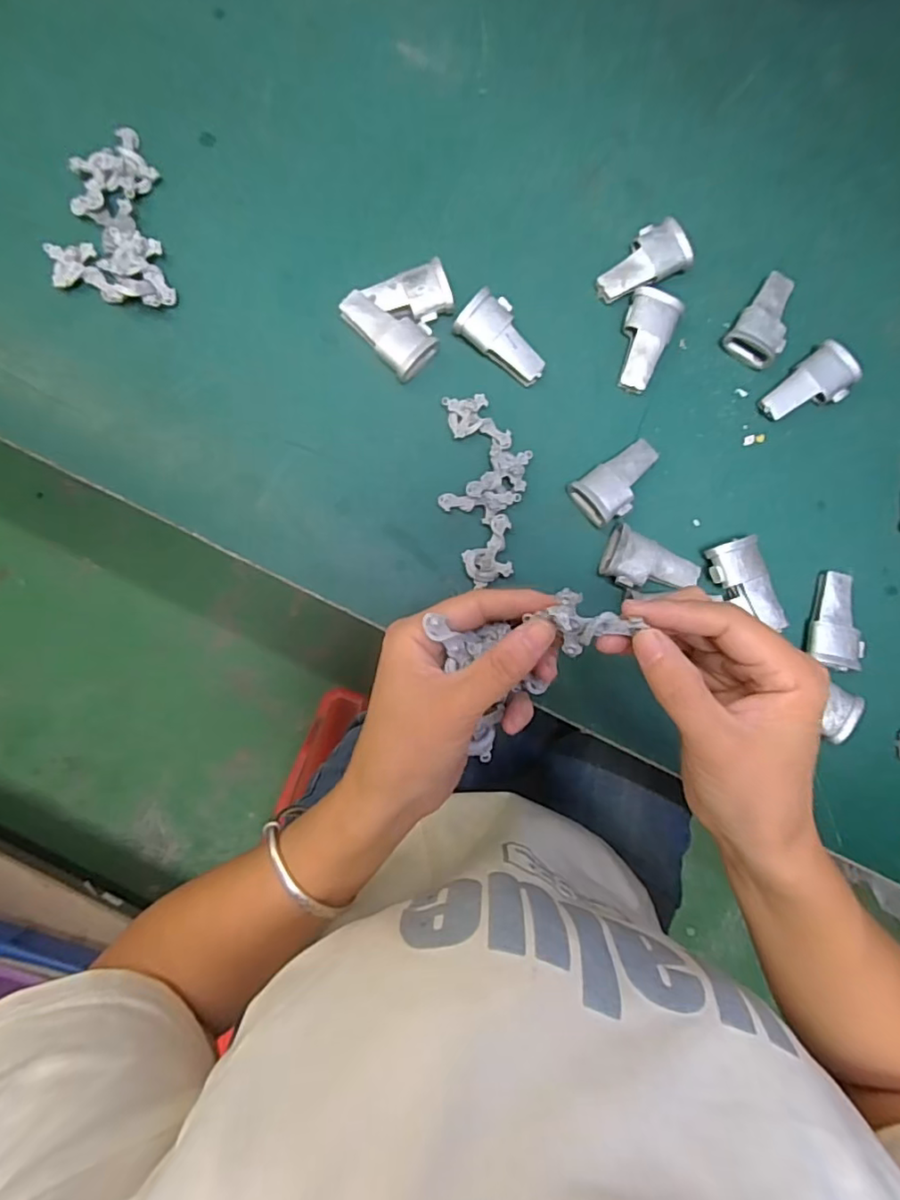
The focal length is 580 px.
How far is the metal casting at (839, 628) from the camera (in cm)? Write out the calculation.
Edges: (835, 571), (835, 670)
True size ≈ 6.7 cm
Size in pixels = 670 − 571 = 99 px
Depth = focal length × true size / size in pixels = 580 × 6.7 / 99 = 39.3 cm
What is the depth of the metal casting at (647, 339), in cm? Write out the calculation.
Edges: (663, 291), (620, 387)
True size ≈ 7.1 cm
Size in pixels = √((663 − 620)² + (387 − 291)²) = 105 px
Depth = focal length × true size / size in pixels = 580 × 7.1 / 105 = 39.2 cm
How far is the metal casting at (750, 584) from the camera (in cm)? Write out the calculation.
Edges: (746, 536), (781, 633)
True size ≈ 6.9 cm
Size in pixels = √((781 − 746)² + (633 − 536)²) = 103 px
Depth = focal length × true size / size in pixels = 580 × 6.9 / 103 = 38.9 cm
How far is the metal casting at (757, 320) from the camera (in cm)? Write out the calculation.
Edges: (793, 282), (739, 360)
True size ≈ 6.6 cm
Size in pixels = √((793 − 739)² + (360 − 282)²) = 95 px
Depth = focal length × true size / size in pixels = 580 × 6.6 / 95 = 40.3 cm
